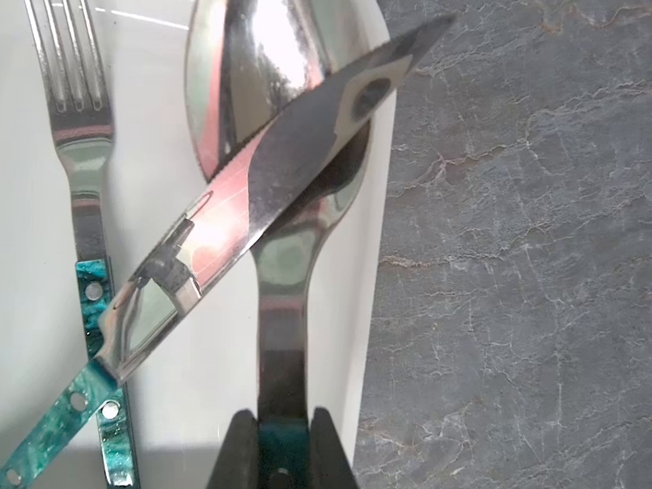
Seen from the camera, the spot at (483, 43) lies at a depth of 21.4 centimetres.
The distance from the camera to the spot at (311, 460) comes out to 8.0 centimetres.
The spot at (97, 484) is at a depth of 16.5 centimetres.
